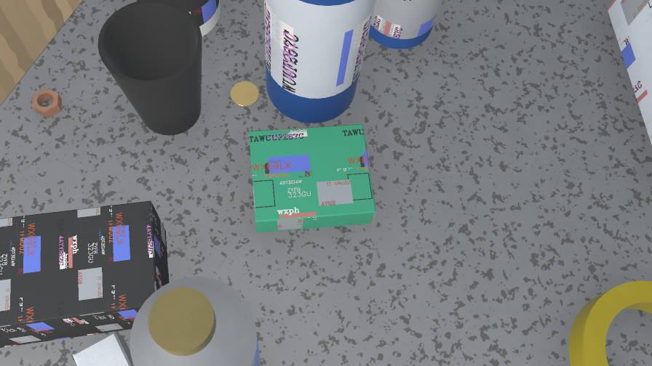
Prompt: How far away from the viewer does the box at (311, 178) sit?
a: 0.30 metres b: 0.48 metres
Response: b

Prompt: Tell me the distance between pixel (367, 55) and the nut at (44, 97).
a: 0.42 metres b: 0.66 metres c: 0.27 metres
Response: c

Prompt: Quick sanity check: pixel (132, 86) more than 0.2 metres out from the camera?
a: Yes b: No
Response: a

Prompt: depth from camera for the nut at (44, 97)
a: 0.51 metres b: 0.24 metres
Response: a

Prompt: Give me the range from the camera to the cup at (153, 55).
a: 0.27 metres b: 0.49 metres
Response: b

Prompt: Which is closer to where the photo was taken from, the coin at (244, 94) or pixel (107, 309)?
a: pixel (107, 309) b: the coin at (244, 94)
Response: a

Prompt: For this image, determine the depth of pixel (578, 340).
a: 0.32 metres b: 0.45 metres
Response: b

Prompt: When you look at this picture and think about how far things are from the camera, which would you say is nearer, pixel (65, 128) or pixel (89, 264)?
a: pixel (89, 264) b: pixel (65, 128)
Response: a

